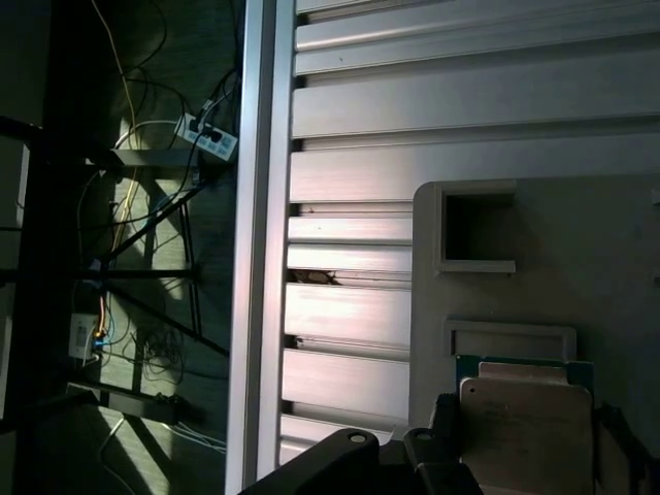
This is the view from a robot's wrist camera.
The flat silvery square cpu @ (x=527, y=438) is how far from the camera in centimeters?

12.3

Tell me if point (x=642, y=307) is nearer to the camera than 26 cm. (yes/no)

Yes.

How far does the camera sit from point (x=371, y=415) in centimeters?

22.2

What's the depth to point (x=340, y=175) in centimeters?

23.1

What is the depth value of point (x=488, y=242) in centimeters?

19.2

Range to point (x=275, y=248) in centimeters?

23.6

